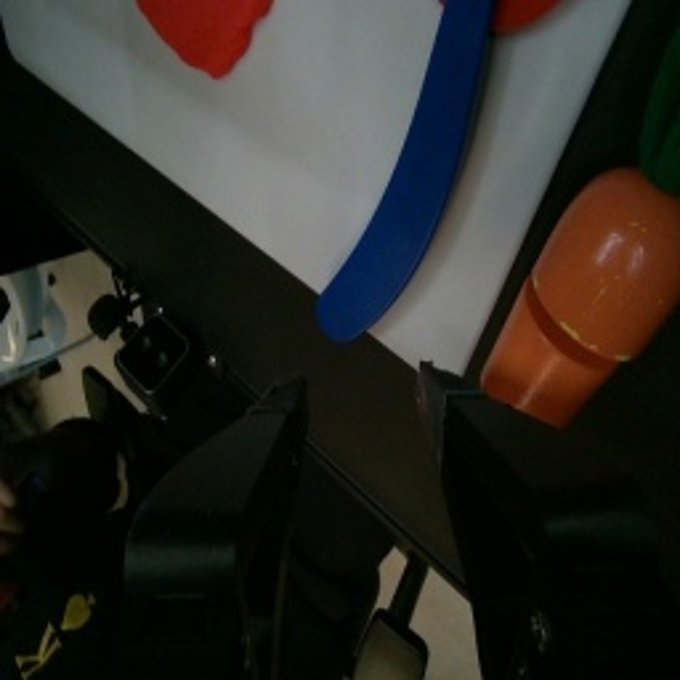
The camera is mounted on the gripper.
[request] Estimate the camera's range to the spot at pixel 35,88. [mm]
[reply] 328 millimeters.
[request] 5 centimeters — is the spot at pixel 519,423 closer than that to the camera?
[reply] No.
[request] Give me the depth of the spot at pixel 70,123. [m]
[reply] 0.319 meters.
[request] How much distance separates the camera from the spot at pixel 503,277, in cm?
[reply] 17.4 centimeters.
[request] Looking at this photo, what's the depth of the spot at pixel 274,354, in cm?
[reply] 28.3 centimeters.
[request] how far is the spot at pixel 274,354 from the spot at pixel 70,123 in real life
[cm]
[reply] 21.4 centimeters.
